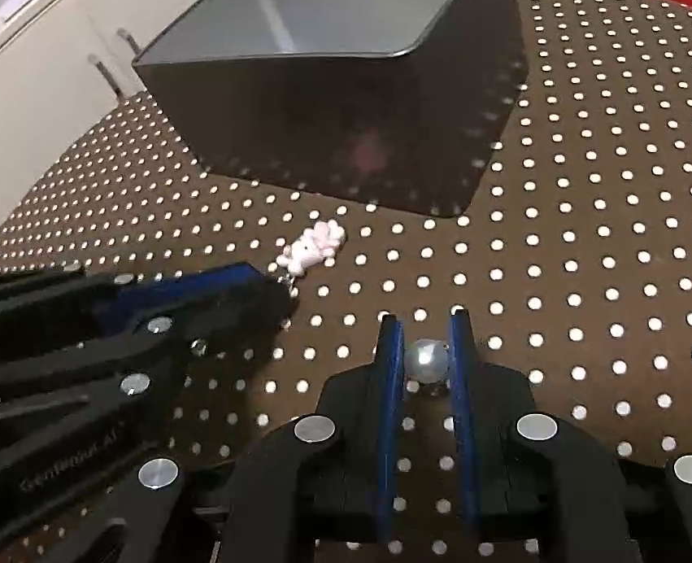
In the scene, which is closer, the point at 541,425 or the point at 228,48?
the point at 541,425

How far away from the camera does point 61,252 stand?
25.9 centimetres

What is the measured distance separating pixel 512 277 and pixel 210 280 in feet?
0.321

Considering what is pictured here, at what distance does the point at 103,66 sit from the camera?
740 millimetres

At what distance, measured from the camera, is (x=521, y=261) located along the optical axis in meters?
0.155

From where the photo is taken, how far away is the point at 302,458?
0.078 m

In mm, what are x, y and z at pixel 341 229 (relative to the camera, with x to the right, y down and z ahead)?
(-2, -20, 189)

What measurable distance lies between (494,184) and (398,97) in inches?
2.33

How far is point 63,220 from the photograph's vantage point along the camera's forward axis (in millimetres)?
279

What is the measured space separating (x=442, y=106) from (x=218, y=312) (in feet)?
0.299

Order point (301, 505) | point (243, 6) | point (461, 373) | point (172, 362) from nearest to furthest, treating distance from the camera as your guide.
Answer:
point (301, 505)
point (461, 373)
point (172, 362)
point (243, 6)

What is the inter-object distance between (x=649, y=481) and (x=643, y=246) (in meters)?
0.098

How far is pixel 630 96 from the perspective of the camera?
0.174m

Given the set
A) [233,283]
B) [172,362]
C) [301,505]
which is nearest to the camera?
[301,505]

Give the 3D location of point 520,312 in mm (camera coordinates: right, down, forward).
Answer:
(52, 10, 147)

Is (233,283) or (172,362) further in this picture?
(233,283)

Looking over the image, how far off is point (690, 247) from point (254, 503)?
14.4 cm

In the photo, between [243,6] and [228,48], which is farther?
[243,6]

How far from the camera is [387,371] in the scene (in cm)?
10.1

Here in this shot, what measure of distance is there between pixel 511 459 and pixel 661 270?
0.096m

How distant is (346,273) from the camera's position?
179mm

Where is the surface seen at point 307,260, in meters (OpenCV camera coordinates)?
(-0.014, -0.007, 0.186)

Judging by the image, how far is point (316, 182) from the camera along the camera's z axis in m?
0.200
